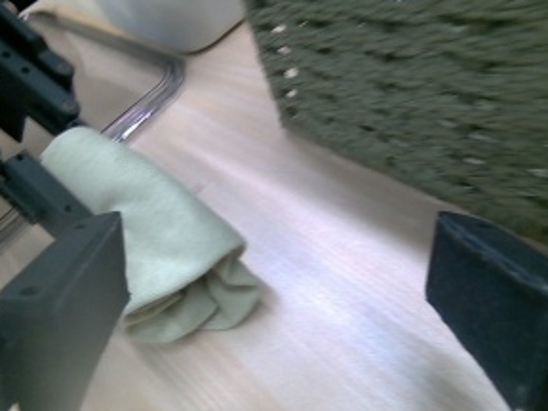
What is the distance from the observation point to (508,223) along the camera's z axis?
0.468 feet

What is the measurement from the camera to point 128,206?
5.61 inches

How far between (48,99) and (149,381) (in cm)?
12.5

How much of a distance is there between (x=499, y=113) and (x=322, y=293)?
0.260ft

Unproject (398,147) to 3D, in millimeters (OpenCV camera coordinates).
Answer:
(45, -21, 155)

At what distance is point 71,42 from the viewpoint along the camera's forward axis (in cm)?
34.6

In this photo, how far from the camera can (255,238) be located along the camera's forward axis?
0.566 ft

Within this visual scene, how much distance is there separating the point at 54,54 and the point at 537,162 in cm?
19.7

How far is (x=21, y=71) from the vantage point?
173 mm

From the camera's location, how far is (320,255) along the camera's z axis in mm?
160

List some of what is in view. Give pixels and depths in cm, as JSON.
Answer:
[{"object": "cloth", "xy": [162, 229], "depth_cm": 14.0}]

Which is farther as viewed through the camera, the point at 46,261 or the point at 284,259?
the point at 284,259

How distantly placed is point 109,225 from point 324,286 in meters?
0.088

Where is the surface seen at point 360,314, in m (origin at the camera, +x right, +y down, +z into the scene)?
(0.029, 0.037, 0.142)

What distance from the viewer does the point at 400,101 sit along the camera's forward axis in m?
0.139

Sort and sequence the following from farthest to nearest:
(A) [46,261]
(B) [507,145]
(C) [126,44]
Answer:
(C) [126,44]
(B) [507,145]
(A) [46,261]

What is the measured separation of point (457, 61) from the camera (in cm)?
11.5

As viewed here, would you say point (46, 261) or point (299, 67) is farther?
point (299, 67)
